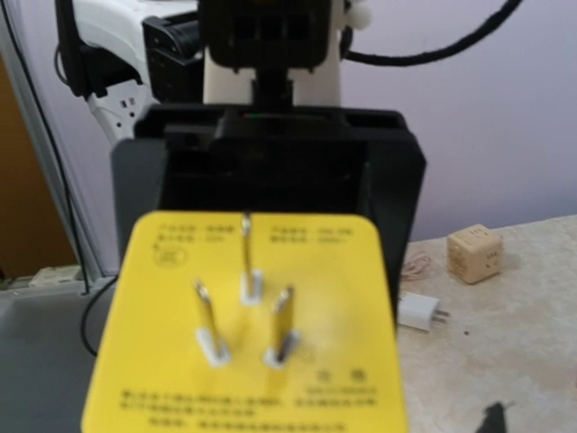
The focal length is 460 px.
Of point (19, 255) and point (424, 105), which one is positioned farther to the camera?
point (19, 255)

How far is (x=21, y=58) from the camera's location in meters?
0.624

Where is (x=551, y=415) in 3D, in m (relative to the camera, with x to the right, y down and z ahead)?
(0.256, 0.190, 0.384)

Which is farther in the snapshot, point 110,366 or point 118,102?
point 118,102

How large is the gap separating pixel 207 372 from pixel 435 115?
67.6 centimetres

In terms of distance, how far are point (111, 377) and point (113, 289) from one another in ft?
2.430

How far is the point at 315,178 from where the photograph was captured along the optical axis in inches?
5.85

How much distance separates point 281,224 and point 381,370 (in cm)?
4.1

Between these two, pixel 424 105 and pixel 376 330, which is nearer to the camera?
pixel 376 330

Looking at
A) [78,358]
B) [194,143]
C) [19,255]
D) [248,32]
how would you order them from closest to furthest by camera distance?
1. [248,32]
2. [194,143]
3. [78,358]
4. [19,255]

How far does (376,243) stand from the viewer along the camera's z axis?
0.341 ft

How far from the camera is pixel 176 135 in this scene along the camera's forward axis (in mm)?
157

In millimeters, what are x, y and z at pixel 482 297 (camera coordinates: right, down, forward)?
(258, 104, 564)

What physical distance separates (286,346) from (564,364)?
1.568 ft

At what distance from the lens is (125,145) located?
0.467ft

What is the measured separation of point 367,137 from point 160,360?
3.70 inches

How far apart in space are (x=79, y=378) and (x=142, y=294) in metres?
0.563

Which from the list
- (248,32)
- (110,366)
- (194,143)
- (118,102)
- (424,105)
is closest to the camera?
(110,366)

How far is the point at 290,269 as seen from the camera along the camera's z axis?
0.322 ft

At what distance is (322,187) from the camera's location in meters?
0.149

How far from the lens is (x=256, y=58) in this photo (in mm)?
125

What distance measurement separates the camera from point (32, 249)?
1073 mm

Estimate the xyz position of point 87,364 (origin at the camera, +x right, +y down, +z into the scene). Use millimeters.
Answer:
(-270, 203, 586)
